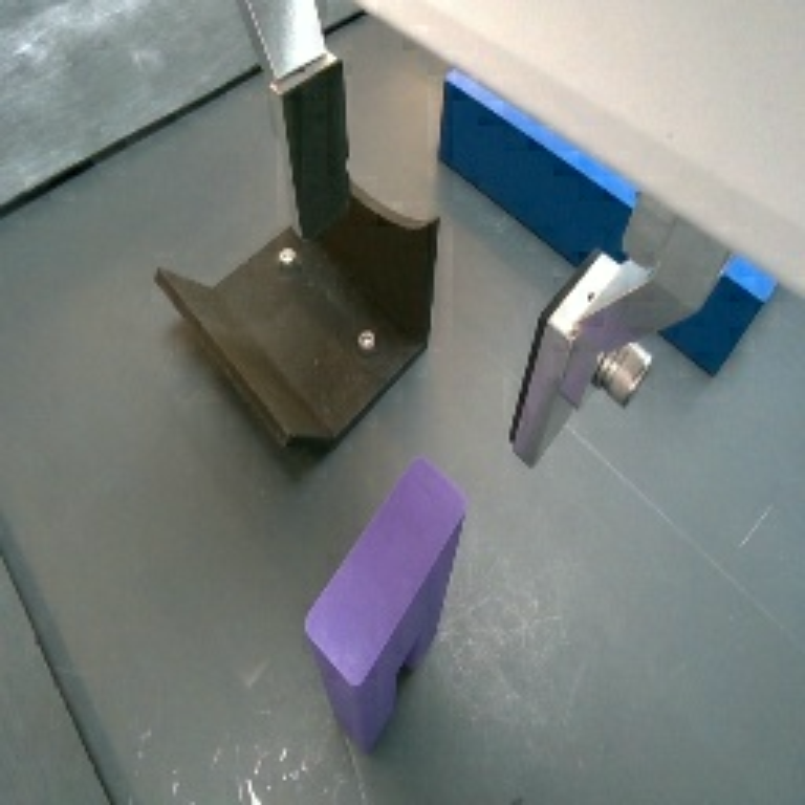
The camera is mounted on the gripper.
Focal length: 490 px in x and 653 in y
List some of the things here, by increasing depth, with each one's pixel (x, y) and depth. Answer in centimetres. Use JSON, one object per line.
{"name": "purple block", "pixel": [378, 614], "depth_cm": 14.8}
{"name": "black metal bracket", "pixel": [312, 331], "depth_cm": 29.9}
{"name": "blue rectangular block", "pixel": [573, 202], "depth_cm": 31.6}

